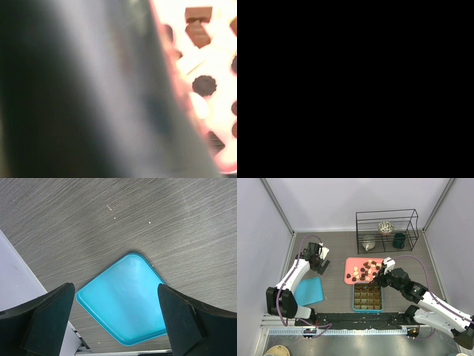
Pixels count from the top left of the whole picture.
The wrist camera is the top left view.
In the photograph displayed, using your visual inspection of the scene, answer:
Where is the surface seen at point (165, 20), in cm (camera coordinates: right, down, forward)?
(6.8, -9.9, 35.4)

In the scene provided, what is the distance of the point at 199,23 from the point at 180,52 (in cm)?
4.6

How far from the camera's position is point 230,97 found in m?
0.301

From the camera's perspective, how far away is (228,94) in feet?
0.992

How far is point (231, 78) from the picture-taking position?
30.8 centimetres

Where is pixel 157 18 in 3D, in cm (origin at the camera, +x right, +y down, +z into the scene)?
(5.7, -10.3, 35.8)

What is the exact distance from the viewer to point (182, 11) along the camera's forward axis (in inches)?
13.88

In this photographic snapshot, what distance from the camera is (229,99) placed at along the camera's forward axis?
30.1cm

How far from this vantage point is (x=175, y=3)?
359 millimetres

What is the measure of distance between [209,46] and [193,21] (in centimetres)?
4.2

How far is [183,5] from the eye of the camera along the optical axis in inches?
13.96

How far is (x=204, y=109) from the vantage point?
11.51 inches

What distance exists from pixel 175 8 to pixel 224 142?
20.1 cm
